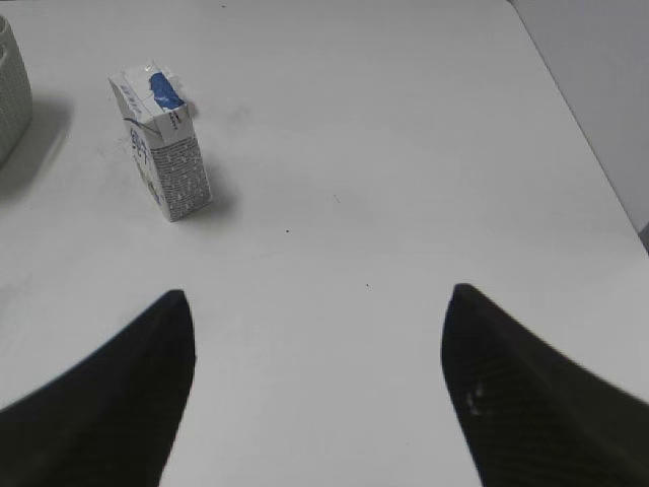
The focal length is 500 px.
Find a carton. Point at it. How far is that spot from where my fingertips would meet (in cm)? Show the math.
Where the fingertips would meet: pixel (321, 329), depth ≈ 12.1 cm
Carton: pixel (162, 141), depth ≈ 34.2 cm
Forward = object depth - fingertip depth = 34.2 - 12.1 = 22.1 cm
Right of the fingertips ≈ -11.1 cm
Down from the fingertips ≈ -8.2 cm
Straight-line distance = √(forward² + right² + down²) = √(22.1² + (-11.1)² + (-8.2)²) = 26.1 cm
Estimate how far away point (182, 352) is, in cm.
11.0
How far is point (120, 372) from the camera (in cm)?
8.3
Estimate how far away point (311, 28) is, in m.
0.579
